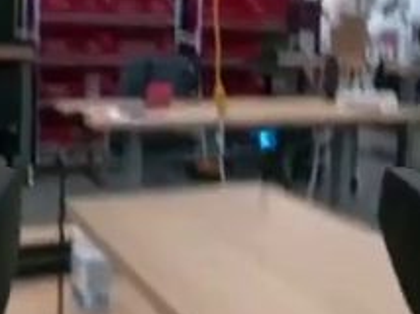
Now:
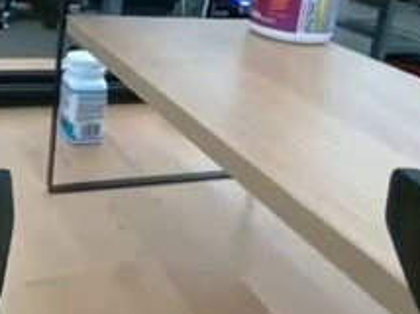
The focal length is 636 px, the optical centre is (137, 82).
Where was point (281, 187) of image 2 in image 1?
out of view
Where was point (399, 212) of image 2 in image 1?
on the gripper
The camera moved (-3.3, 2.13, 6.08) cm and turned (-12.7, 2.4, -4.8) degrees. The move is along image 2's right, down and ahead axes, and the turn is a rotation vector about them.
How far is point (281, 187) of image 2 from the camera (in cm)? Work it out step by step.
Match in image 1: out of view, so can't triangulate
Estimated depth ≈ 23.2 cm
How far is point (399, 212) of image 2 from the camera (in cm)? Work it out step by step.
Match in image 1: it moves with the camera, so can't triangulate
Estimated depth ≈ 10.2 cm
